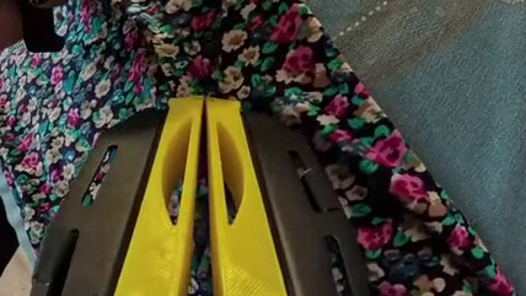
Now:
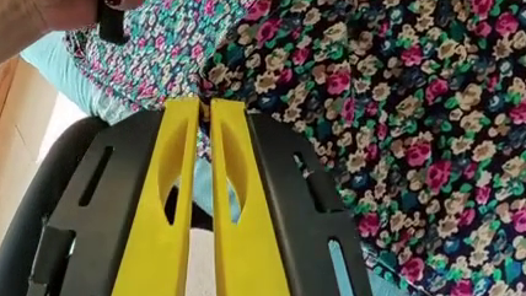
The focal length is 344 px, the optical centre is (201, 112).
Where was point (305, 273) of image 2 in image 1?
on the gripper
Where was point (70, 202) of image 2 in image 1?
on the gripper
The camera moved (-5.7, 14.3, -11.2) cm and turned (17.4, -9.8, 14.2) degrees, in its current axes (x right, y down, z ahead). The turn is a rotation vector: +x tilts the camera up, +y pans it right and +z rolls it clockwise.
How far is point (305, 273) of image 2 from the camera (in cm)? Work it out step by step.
In image 1: it moves with the camera, so can't triangulate
Estimated depth ≈ 6.5 cm
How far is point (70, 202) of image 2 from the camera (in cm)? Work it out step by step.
In image 1: it moves with the camera, so can't triangulate
Estimated depth ≈ 7.9 cm
